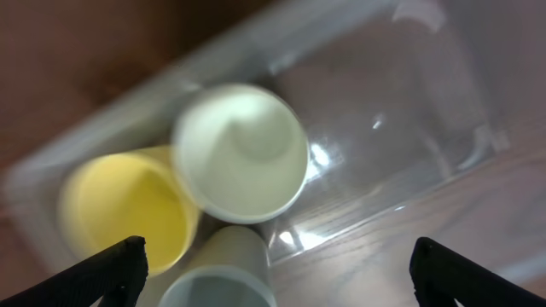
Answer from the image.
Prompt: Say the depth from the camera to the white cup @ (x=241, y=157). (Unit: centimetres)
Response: Around 17.9 centimetres.

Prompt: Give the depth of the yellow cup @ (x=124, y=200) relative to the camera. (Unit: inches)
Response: The yellow cup @ (x=124, y=200) sits about 7.3 inches away.

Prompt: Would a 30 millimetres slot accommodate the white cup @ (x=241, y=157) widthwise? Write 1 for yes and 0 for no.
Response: 0

